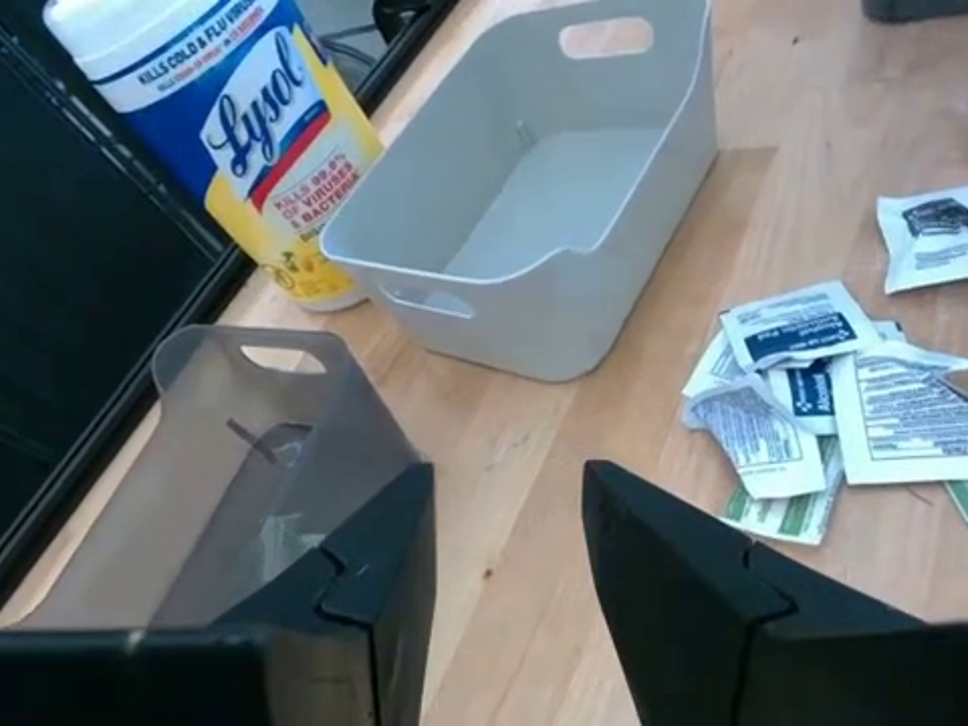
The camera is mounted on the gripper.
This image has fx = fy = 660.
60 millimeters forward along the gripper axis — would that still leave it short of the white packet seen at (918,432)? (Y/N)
Y
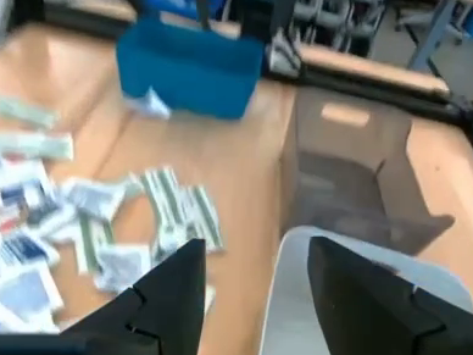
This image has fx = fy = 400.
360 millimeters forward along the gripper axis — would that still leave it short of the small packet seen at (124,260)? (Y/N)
N
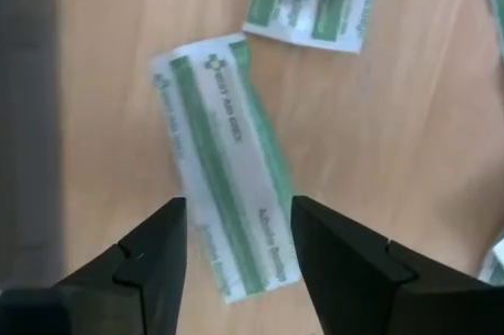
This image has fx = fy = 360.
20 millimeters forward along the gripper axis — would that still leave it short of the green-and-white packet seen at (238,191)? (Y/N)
N
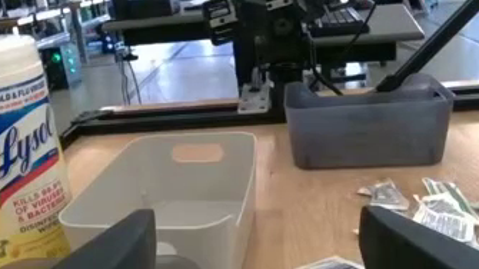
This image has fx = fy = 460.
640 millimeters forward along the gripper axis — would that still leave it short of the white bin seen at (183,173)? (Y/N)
N
